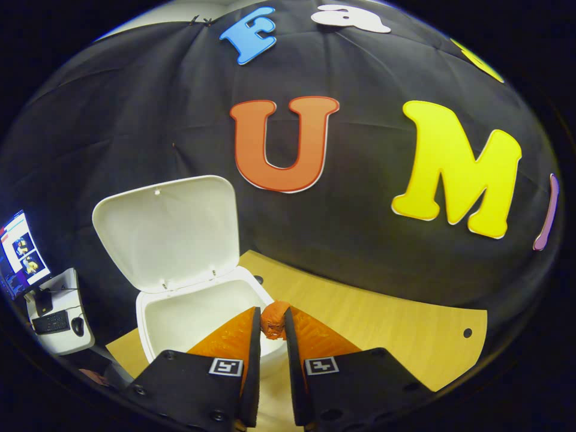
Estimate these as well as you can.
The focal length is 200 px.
[request] From where this photo was taken, how far away is pixel (247, 168) (m)?
[reply] 0.533
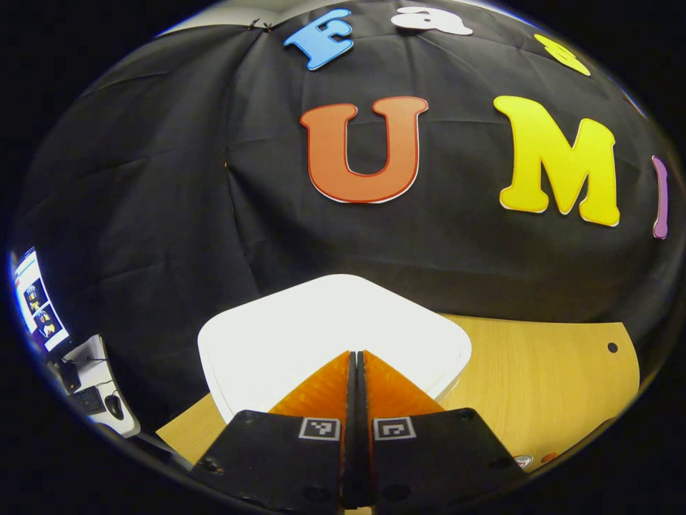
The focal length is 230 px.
[request] From where this photo was taken, how far away is pixel (406, 277) (m)?
[reply] 0.553
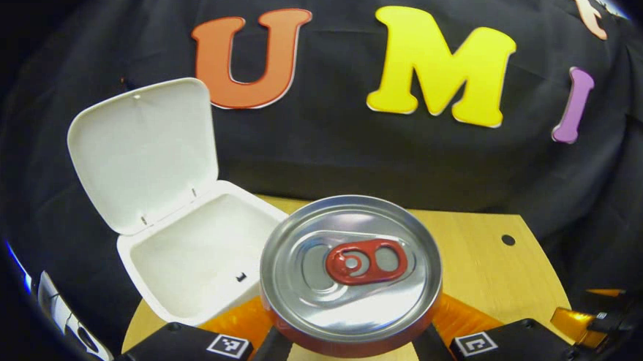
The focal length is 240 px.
[request] From where this photo was taken, how far away is pixel (267, 283) (m)?
[reply] 0.086
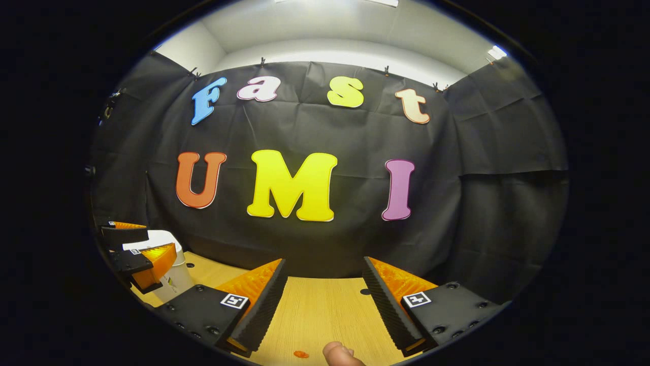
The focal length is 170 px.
[request] From where this photo was taken, how far away is pixel (344, 212) (m)?
[reply] 0.644
